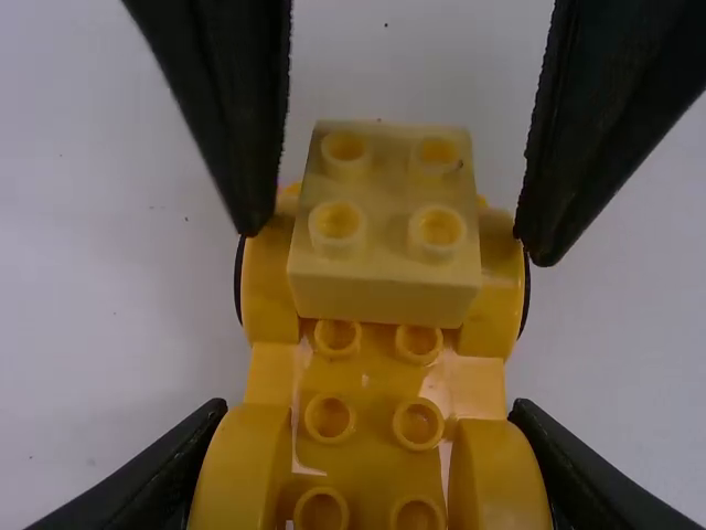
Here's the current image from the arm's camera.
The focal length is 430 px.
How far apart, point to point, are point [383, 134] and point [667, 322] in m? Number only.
0.089

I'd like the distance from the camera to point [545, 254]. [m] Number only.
0.071

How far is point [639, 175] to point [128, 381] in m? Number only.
0.152

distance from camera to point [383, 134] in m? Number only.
0.082

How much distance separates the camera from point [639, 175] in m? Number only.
0.129

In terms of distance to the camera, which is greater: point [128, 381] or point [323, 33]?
point [323, 33]

